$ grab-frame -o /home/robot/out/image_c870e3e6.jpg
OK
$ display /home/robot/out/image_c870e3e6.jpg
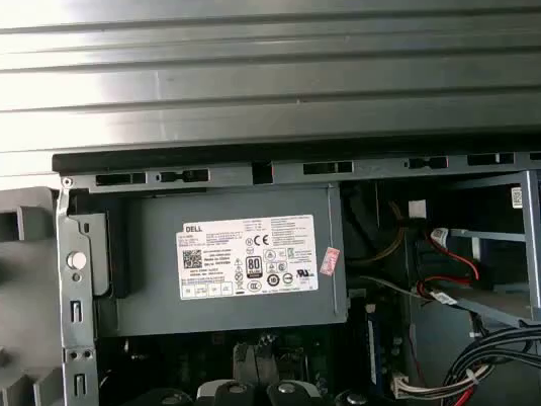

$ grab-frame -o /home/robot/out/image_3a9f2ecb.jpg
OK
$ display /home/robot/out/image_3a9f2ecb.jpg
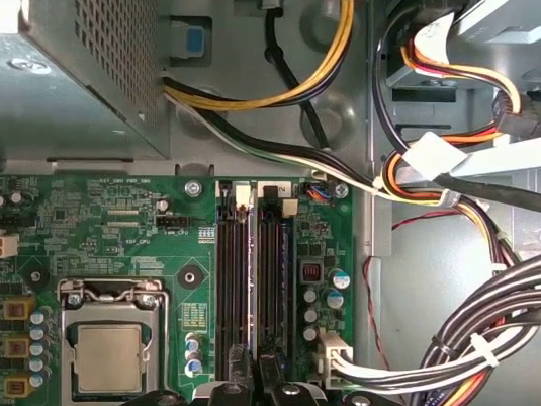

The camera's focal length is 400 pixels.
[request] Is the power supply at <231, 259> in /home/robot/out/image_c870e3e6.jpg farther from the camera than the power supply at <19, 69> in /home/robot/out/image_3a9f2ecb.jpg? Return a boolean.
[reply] true
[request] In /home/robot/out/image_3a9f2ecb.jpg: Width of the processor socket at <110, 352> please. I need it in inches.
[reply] ~1.3 in
